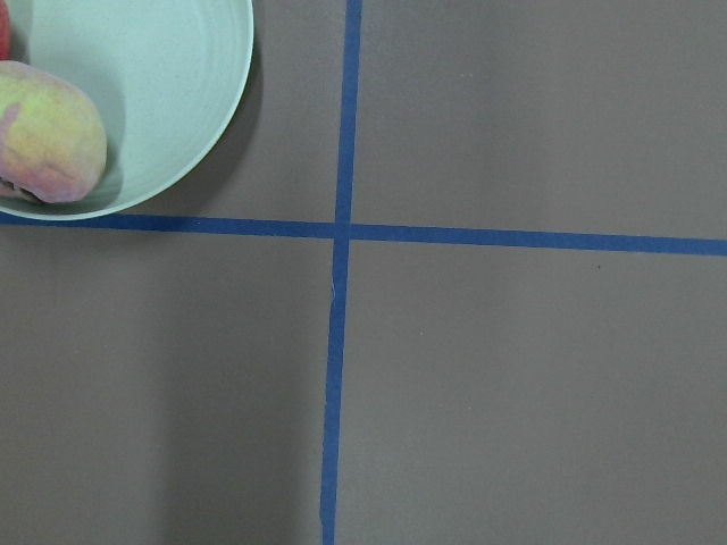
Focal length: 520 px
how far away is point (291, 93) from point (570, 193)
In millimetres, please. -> approx. 198 millimetres
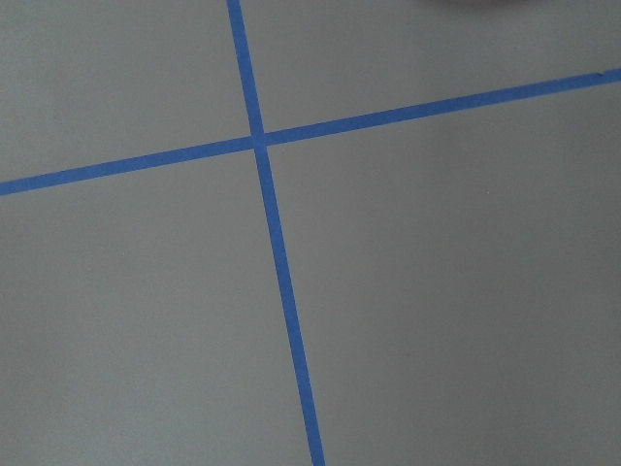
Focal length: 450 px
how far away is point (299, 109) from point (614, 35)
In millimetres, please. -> approx. 246 millimetres
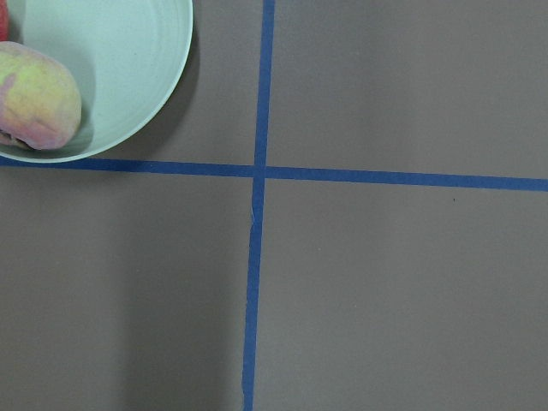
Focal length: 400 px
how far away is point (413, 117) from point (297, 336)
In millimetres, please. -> approx. 217 millimetres
